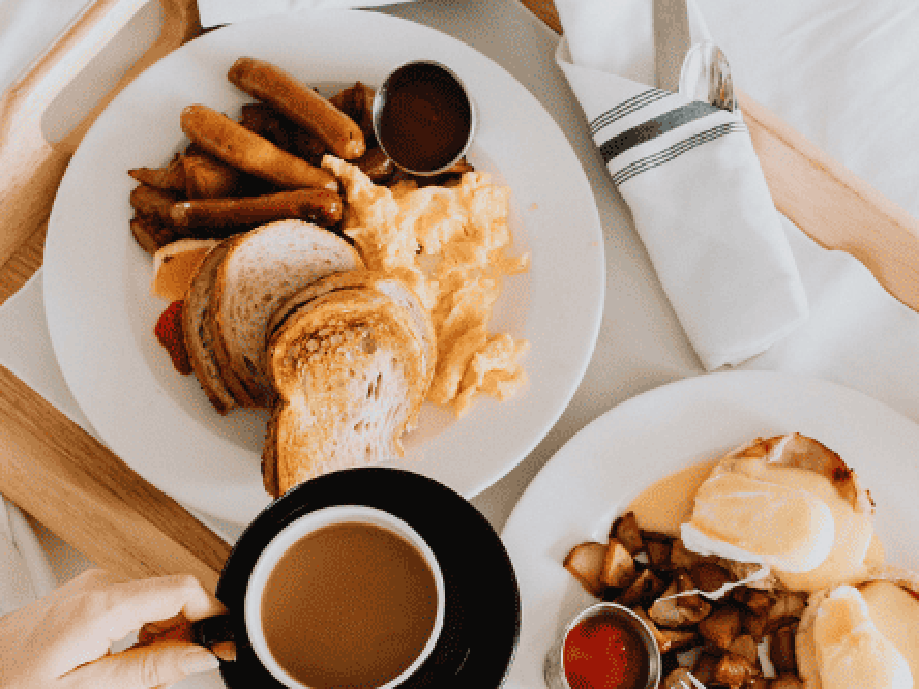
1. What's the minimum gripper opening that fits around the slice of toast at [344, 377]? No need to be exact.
71 mm
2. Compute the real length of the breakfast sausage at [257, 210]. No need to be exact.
83 mm
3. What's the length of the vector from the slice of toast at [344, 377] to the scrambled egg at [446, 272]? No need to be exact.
100 mm
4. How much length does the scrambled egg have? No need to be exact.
141 mm
